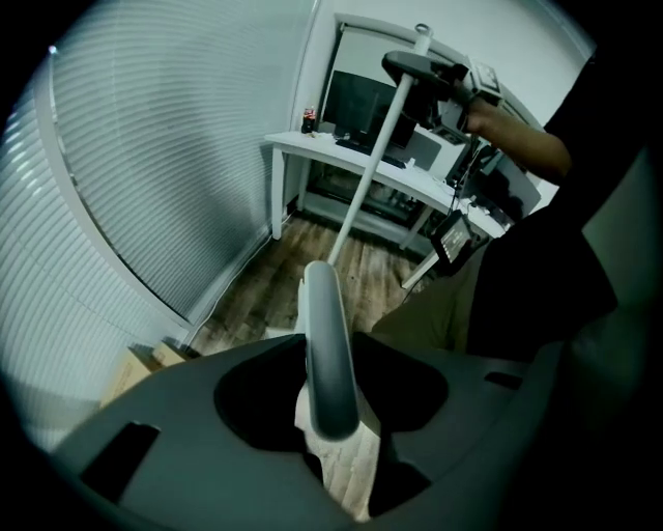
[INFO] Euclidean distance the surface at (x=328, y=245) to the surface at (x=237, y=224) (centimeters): 71.6
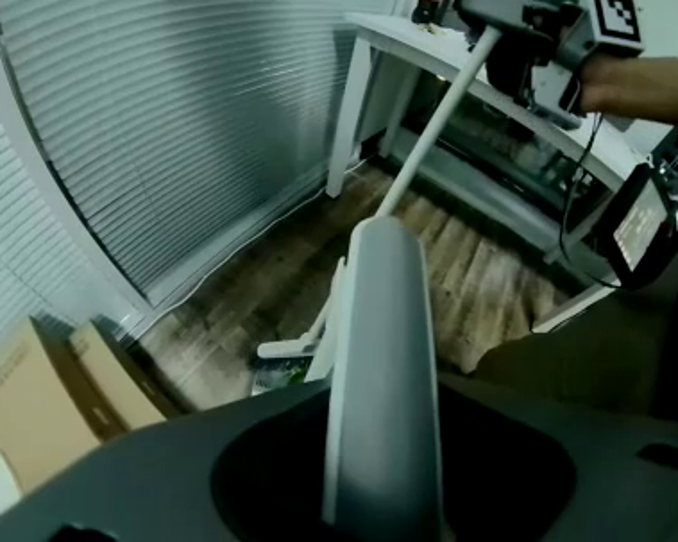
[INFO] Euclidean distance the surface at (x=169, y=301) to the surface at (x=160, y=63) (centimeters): 68.2
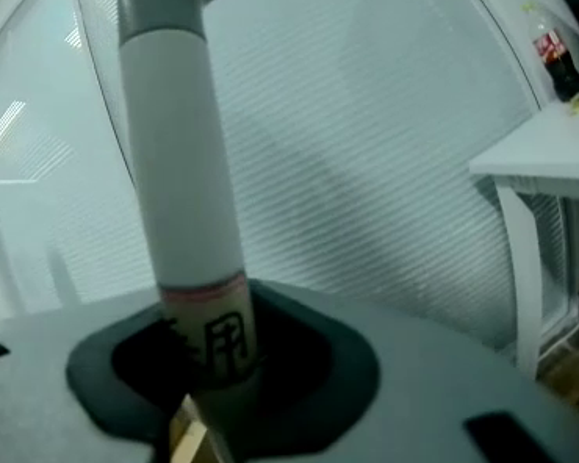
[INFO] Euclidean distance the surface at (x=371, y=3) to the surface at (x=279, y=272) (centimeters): 73.7
